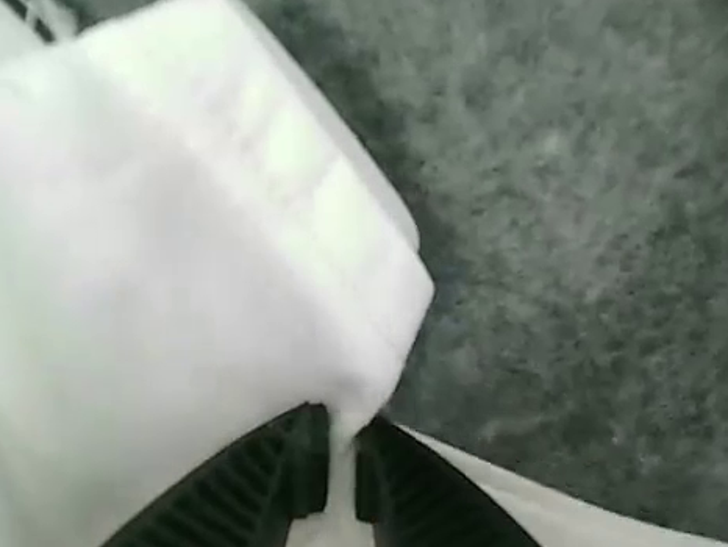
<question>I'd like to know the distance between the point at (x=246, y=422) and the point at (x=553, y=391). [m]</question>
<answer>My estimate is 0.058 m.</answer>
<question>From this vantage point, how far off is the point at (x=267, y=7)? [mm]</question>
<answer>It's about 98 mm away.</answer>
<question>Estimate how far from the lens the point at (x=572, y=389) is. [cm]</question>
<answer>Maybe 11.8 cm.</answer>
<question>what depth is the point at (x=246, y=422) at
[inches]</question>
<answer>I'd estimate 5.3 in.</answer>
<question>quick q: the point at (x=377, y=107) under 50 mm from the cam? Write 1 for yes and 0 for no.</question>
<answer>0</answer>
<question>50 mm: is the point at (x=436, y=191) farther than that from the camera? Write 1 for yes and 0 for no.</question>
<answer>1</answer>
